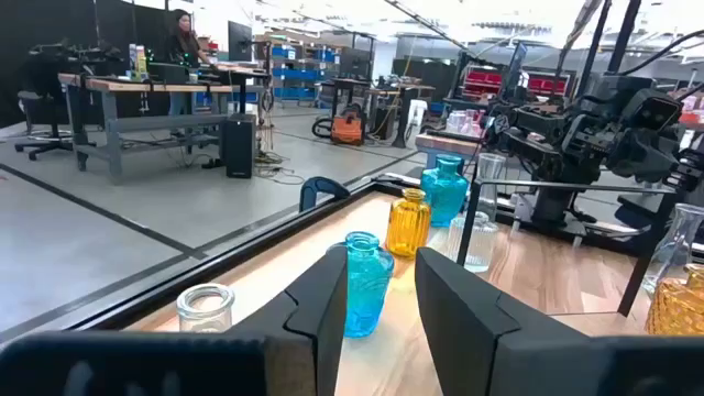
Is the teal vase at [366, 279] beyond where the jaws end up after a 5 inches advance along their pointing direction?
Yes
